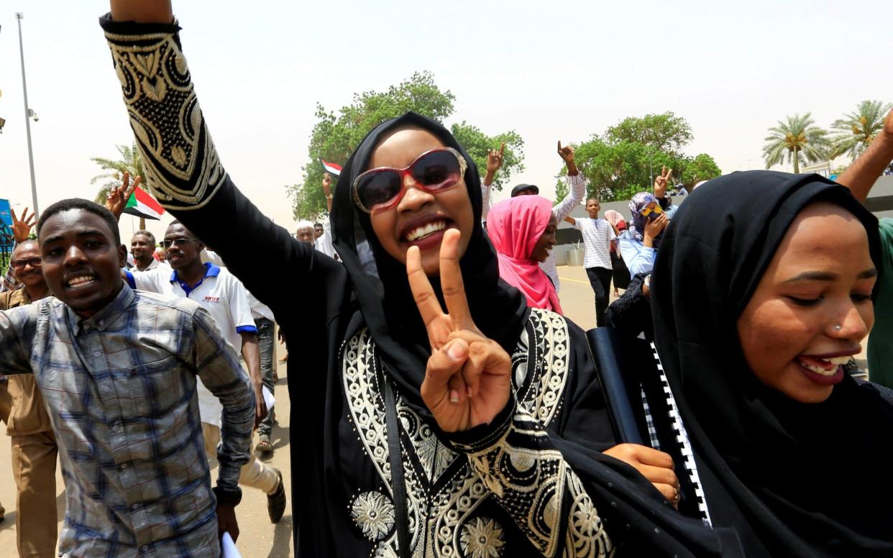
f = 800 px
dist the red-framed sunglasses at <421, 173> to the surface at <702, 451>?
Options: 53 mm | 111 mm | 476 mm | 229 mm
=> 476 mm
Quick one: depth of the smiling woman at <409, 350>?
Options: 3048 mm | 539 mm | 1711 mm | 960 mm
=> 960 mm
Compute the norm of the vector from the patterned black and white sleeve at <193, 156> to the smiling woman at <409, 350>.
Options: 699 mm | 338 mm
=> 338 mm
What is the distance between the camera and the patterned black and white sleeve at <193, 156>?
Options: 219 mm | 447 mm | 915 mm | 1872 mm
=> 915 mm
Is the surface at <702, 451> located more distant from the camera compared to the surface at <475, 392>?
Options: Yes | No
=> Yes
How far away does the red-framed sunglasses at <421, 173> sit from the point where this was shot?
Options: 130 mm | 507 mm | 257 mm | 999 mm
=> 999 mm
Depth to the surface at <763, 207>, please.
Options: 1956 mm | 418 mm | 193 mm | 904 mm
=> 904 mm
